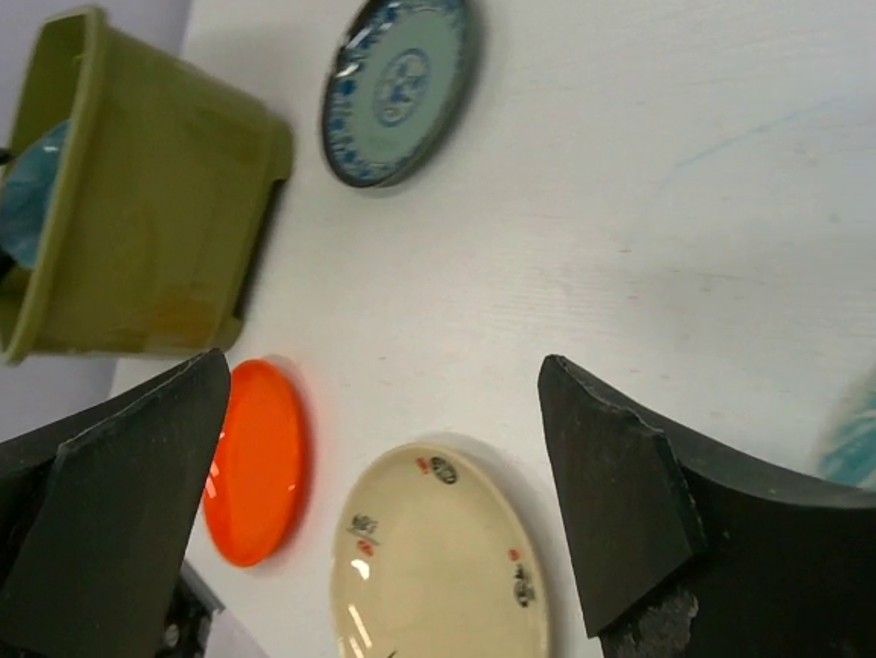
Straight-line distance, gripper fingertips to the orange-red plate seen at column 257, row 482?
=> The gap from the gripper tips to the orange-red plate seen at column 257, row 482 is around 0.342 meters.
I need to line up with the cream-yellow plate seen at column 434, row 566. How far sideways?
=> The side-to-side move that centers the gripper on the cream-yellow plate seen at column 434, row 566 is 0.021 meters right.
Is the gripper's aim off the small teal patterned plate seen at column 404, row 53 by no more than 0.05 meters? (Y/N)
=> N.
Forward gap along the gripper's axis between gripper tips and the cream-yellow plate seen at column 434, row 566?
=> In the pointing direction, the distance still to close between the jaws and the cream-yellow plate seen at column 434, row 566 is 0.006 meters.
